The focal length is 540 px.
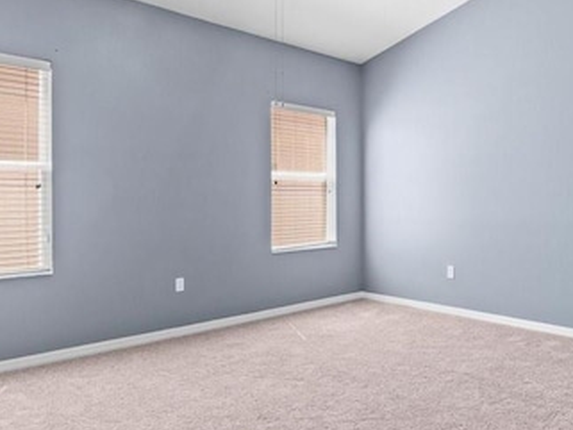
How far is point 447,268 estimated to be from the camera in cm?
532

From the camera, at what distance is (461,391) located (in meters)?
3.22

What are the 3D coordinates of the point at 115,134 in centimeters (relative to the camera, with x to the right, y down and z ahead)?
(-134, -65, 456)

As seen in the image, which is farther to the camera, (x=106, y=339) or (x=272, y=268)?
(x=272, y=268)

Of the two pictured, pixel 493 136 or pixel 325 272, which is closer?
pixel 493 136

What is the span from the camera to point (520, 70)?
456cm

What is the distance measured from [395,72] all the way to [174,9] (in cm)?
241

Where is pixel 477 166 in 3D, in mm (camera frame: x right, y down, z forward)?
(1872, -471, 4979)

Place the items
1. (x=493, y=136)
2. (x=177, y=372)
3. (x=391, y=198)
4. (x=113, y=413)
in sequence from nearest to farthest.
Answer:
(x=113, y=413) < (x=177, y=372) < (x=493, y=136) < (x=391, y=198)

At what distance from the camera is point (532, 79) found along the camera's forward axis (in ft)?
14.7

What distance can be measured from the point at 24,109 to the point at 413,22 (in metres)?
3.60

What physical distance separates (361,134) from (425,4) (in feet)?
5.73

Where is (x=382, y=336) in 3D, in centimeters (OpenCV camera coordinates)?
(86, 105, 462)

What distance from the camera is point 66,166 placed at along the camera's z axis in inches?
172

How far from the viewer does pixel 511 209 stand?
15.4 ft

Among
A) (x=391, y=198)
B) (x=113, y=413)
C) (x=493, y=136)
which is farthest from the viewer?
(x=391, y=198)

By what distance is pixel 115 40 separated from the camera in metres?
4.57

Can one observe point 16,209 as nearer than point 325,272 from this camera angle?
Yes

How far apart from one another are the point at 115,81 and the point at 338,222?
2742 millimetres

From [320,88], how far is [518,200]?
2485 millimetres

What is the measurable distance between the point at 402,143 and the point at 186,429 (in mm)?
3833

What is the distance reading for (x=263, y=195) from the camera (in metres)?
5.47

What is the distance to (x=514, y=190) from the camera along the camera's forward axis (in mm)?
4660
